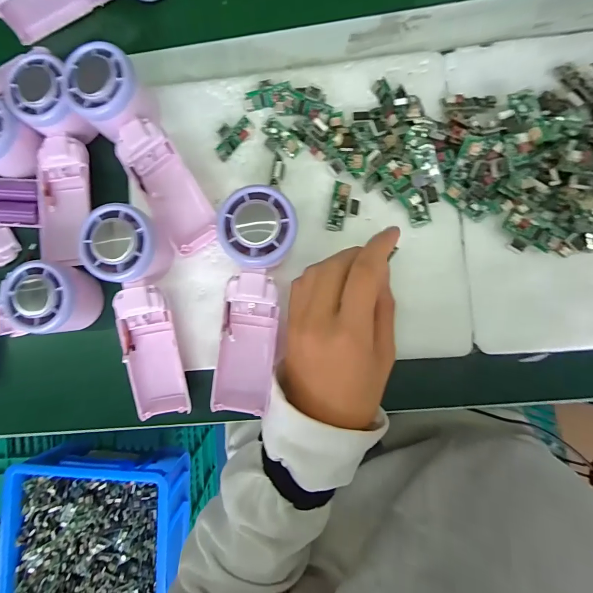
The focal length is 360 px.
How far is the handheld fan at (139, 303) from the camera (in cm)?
28.7
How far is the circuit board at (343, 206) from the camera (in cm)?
29.1
